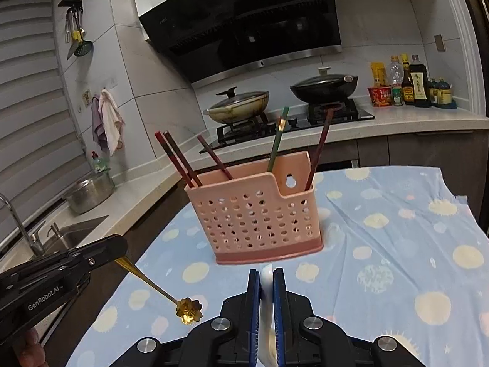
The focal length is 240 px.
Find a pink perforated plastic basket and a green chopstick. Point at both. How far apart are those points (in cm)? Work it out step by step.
Pink perforated plastic basket: pixel (253, 217), depth ≈ 34.2 cm
Green chopstick: pixel (273, 158), depth ≈ 34.4 cm
Difference in the image plane ≈ 9.1 cm
Depth difference = 34.4 - 34.2 = 0.2 cm
Straight-line distance = √(difference in the image plane² + depth difference²) = √(9.1² + 0.2²) = 9.1 cm
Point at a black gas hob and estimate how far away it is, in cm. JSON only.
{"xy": [257, 127], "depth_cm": 103.2}
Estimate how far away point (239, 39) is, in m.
0.974
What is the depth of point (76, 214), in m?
0.835
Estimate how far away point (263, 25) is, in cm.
90.1
